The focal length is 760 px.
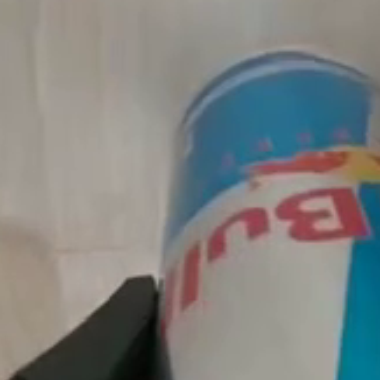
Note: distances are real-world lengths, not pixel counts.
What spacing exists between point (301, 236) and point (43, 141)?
0.098 metres

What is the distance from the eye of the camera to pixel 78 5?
0.533 ft

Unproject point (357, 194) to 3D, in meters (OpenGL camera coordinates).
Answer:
(0.021, -0.001, -0.093)

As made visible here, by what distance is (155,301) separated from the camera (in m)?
0.101

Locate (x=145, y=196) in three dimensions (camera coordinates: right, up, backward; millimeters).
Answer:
(-10, -2, -180)

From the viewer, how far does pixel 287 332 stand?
0.251 ft

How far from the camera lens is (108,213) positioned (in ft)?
0.596

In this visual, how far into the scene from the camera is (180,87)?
0.170m

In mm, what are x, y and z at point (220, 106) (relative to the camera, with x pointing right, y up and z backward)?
(6, 15, -135)

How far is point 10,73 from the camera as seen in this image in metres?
0.167

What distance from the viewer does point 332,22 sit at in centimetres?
16.6

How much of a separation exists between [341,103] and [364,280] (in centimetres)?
4.7

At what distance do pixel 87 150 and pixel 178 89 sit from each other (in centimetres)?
2.5

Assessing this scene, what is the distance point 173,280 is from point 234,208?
0.012 m

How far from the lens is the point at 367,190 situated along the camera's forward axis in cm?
9.4

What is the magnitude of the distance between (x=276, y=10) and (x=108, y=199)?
57 mm

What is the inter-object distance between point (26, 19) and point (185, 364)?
4.01 inches

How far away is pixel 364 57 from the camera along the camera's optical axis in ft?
0.556
